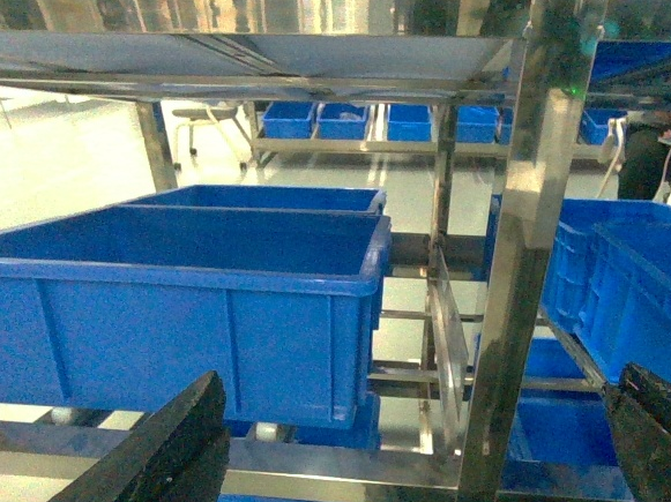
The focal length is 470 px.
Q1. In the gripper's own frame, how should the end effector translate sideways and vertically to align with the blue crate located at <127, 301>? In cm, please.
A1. Left by 25.3 cm, then down by 17.4 cm.

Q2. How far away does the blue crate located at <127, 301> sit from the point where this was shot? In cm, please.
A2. 45.1 cm.

